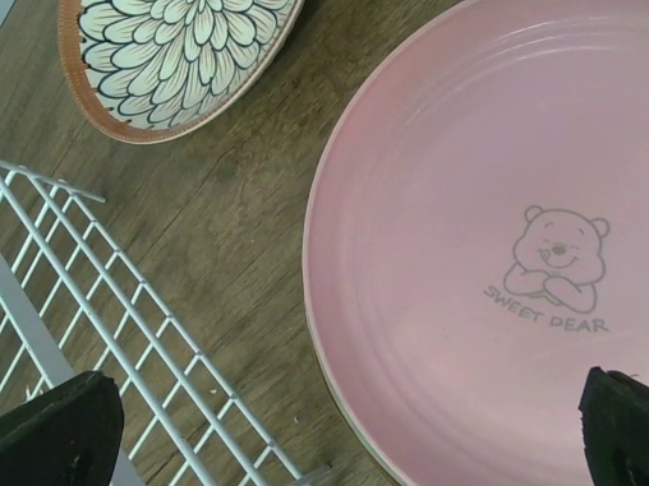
The distance from the camera to the spot at (x=332, y=191) is 8.6 in.
The spot at (x=446, y=69) appears at a camera distance of 7.7 in.
The straight-line distance between the spot at (x=564, y=347) and the spot at (x=332, y=191) is 4.4 in.
The spot at (x=392, y=392) appears at a camera distance of 8.6 in.
The spot at (x=564, y=347) is at a depth of 7.3 in.
The estimated depth of the spot at (x=613, y=342) from the camera is 6.9 in.
Comparing the spot at (x=230, y=350) and the spot at (x=358, y=188), the more distant object is the spot at (x=230, y=350).
The distance from the spot at (x=446, y=69) to the spot at (x=613, y=342) is 4.7 in.
